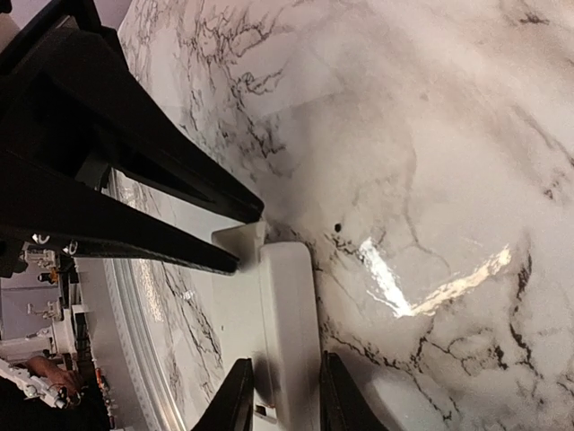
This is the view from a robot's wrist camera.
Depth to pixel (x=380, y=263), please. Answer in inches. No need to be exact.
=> Depth: 3 in.
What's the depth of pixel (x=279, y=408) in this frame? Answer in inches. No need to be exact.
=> Its depth is about 3 in.
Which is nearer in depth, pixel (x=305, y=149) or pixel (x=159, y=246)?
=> Pixel (x=159, y=246) sits closer.
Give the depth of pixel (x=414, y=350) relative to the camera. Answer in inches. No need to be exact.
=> 3 in from the camera.
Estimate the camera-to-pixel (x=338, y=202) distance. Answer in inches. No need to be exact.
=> Roughly 4 in from the viewpoint.
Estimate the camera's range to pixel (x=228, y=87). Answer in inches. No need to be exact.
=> Approximately 6 in.
